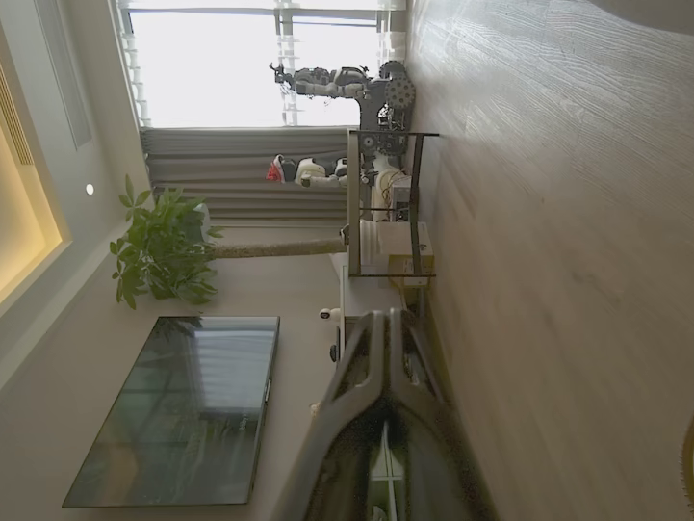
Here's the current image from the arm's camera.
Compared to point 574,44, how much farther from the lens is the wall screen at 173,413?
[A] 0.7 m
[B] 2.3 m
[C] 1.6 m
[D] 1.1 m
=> [C]
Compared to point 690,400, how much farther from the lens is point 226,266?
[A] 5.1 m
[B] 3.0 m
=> [B]
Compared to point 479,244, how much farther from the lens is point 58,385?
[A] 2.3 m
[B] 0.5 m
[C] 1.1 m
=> [C]
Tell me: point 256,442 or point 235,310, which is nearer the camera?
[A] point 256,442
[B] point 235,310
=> [A]
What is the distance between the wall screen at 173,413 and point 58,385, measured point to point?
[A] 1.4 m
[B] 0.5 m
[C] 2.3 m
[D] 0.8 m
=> [D]
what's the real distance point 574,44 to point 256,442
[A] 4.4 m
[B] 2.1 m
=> [B]
